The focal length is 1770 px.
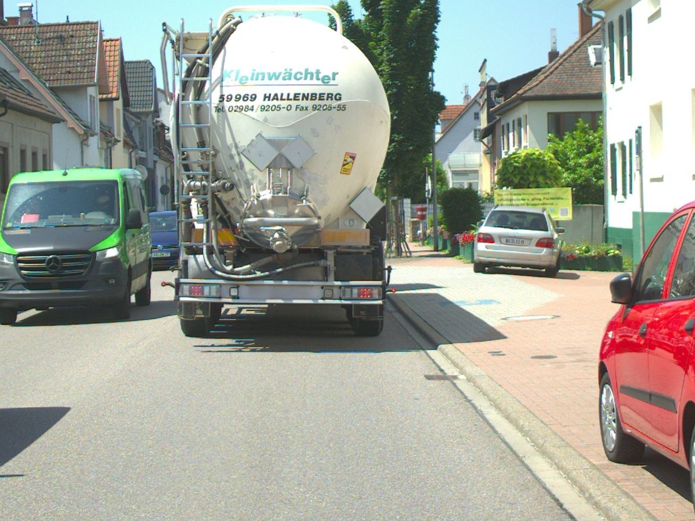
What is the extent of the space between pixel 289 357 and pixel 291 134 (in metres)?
2.40

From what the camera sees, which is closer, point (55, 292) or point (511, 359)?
point (511, 359)

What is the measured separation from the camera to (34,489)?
10022 mm

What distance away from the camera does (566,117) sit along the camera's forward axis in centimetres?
7868

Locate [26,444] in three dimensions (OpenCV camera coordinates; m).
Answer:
(-2.16, 1.23, 11.86)

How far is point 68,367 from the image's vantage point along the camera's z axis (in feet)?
59.9

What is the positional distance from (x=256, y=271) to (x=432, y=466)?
861cm

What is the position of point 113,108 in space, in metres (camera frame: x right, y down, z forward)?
(-9.74, -6.28, 73.33)

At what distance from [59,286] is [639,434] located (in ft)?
55.6

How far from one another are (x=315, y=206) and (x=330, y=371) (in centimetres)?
234

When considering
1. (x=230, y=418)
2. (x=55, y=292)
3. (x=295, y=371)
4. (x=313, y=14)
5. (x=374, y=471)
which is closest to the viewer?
(x=374, y=471)

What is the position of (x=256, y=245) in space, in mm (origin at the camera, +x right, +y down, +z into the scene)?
(-1009, -165, 19793)

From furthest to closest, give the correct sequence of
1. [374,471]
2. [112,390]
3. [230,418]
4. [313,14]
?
[313,14] → [112,390] → [230,418] → [374,471]

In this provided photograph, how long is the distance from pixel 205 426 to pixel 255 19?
315 inches

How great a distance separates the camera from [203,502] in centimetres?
954

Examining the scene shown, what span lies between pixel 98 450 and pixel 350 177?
27.5 feet

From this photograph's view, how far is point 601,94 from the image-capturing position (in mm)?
75900

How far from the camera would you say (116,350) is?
20387 mm

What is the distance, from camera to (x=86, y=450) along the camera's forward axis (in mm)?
11582

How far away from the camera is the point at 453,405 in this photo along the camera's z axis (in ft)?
47.1

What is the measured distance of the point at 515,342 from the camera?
20092mm

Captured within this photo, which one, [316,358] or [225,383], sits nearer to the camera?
[225,383]

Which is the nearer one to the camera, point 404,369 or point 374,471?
point 374,471
